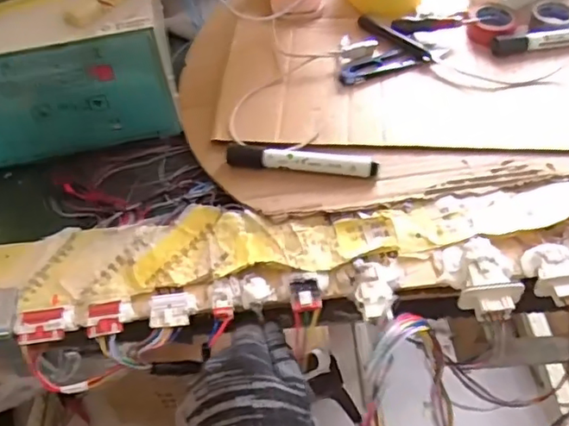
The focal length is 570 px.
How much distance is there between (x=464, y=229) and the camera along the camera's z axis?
453 millimetres

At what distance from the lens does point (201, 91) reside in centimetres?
58.0

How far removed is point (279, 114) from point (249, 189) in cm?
9.0

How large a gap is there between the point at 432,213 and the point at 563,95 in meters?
0.200

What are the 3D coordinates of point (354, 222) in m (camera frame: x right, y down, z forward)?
(0.057, 0.007, 0.464)

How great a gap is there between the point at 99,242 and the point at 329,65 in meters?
0.285

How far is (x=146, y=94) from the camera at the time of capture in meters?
0.510

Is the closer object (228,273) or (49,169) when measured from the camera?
(228,273)

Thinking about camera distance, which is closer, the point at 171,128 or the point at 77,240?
the point at 77,240

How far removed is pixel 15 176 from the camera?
1.791 feet

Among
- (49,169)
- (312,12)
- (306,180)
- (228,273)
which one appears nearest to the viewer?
(228,273)

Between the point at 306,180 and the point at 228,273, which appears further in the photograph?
the point at 306,180

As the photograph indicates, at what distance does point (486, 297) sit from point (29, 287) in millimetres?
346

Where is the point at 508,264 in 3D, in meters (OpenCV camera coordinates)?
(0.169, 0.039, 0.428)

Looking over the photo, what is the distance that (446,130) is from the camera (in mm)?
519

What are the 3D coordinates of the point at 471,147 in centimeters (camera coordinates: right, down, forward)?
(16.7, -5.8, 50.8)

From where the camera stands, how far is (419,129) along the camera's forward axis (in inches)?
20.48

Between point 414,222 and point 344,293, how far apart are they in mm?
86

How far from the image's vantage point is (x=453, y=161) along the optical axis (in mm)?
499

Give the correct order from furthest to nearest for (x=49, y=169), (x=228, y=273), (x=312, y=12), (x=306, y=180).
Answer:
(x=312, y=12), (x=49, y=169), (x=306, y=180), (x=228, y=273)

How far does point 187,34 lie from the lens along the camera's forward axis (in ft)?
2.142

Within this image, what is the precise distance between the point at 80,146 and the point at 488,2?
1.478 ft

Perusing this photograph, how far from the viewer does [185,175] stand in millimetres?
538
